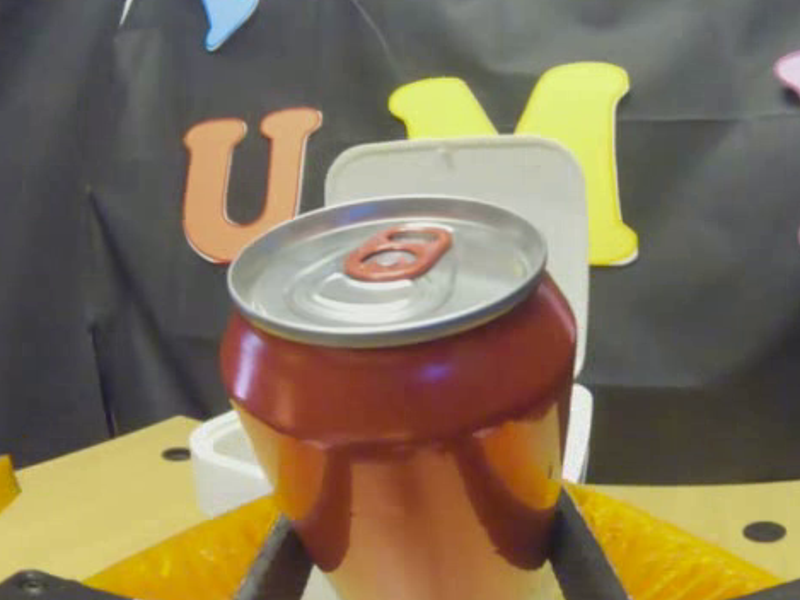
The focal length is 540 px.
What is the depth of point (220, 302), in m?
0.921
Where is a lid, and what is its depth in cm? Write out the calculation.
Pixel: (398, 270)
Opposite edges: (231, 291), (544, 252)
Span in pixels = sqrt((544 - 231)**2 + (291 - 252)**2) = 315 px
Actual span ~ 5.3 cm
Depth = focal length * actual span / span in pixels = 540 * 5.3 / 315 = 9.1 cm
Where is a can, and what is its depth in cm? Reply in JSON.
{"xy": [398, 346], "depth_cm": 7.7}
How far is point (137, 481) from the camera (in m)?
0.653
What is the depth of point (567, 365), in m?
0.089
